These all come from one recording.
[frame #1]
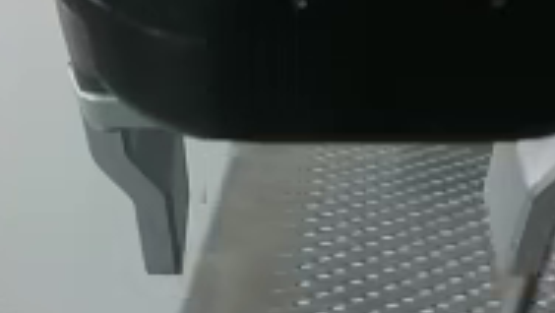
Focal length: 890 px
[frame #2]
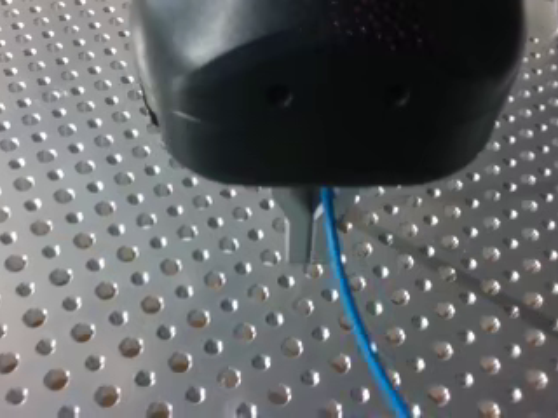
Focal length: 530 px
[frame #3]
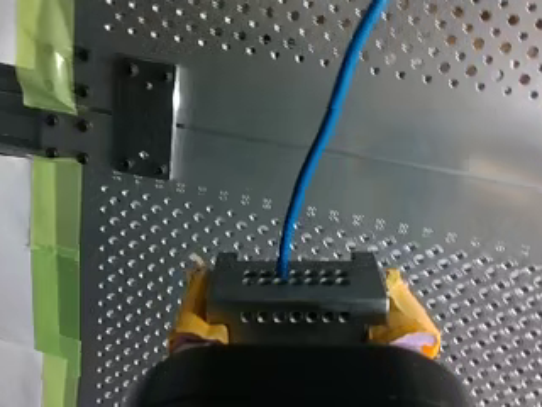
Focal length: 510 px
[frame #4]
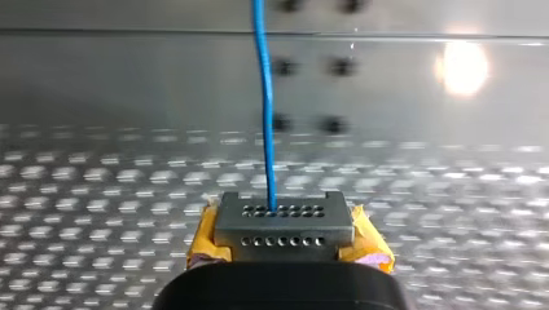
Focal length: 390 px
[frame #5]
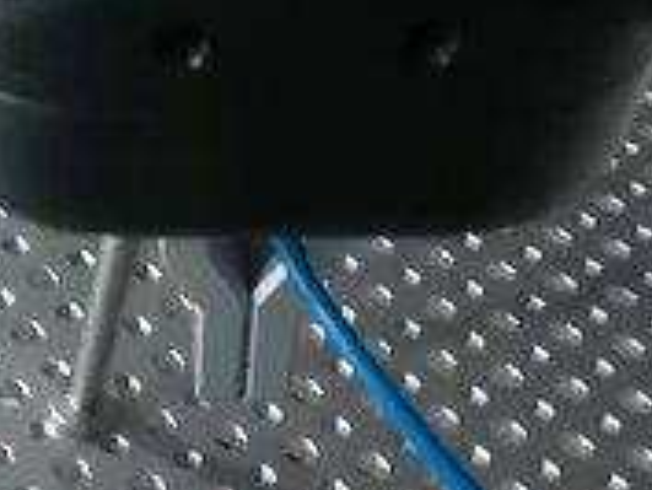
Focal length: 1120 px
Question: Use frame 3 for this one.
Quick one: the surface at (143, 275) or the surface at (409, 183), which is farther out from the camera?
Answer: The surface at (143, 275)

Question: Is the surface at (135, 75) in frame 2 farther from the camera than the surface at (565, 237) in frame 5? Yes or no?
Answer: No

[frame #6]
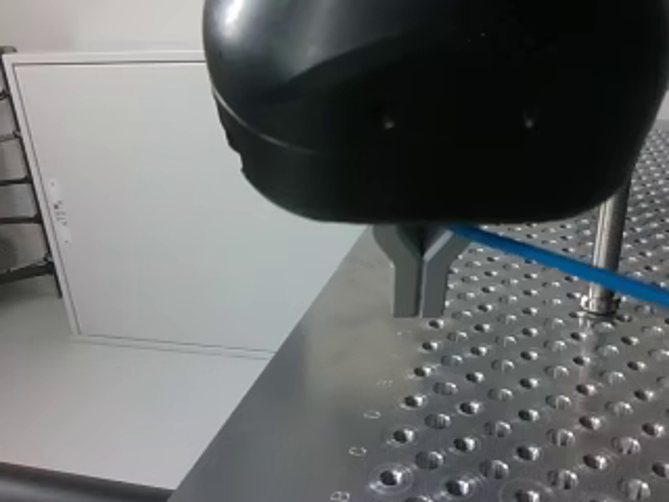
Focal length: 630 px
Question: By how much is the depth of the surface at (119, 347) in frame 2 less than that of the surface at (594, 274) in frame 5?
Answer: 0.6 ft

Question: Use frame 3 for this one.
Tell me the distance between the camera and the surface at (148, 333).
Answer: Approximately 1.7 ft

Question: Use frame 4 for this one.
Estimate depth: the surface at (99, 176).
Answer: Approximately 0.8 ft

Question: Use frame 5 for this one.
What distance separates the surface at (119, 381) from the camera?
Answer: Approximately 1.0 ft

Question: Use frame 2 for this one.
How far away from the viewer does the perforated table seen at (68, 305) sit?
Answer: Approximately 0.7 ft

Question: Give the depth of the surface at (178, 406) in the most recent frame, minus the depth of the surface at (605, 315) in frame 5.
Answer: 3.4 ft

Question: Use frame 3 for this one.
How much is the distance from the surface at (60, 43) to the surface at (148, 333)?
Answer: Approximately 0.9 ft

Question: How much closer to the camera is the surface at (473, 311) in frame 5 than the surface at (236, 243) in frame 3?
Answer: 0.4 ft

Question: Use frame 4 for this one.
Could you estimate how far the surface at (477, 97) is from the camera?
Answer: Approximately 0.7 ft

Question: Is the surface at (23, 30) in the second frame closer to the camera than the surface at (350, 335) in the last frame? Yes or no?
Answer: No

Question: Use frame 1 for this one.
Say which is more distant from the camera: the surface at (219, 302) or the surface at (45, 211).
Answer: The surface at (45, 211)

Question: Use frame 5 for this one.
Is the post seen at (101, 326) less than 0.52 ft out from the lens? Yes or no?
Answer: No

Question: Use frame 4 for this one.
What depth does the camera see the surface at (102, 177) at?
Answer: Approximately 0.8 ft

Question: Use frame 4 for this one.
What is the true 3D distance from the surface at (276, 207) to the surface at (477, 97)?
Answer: Approximately 0.5 ft

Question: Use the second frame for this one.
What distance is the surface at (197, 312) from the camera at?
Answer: Approximately 0.7 ft

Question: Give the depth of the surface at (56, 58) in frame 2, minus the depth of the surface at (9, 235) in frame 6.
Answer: -5.2 ft

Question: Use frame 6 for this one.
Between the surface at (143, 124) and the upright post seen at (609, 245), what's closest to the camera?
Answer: The upright post seen at (609, 245)

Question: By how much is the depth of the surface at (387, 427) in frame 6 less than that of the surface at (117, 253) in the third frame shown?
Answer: 0.9 ft

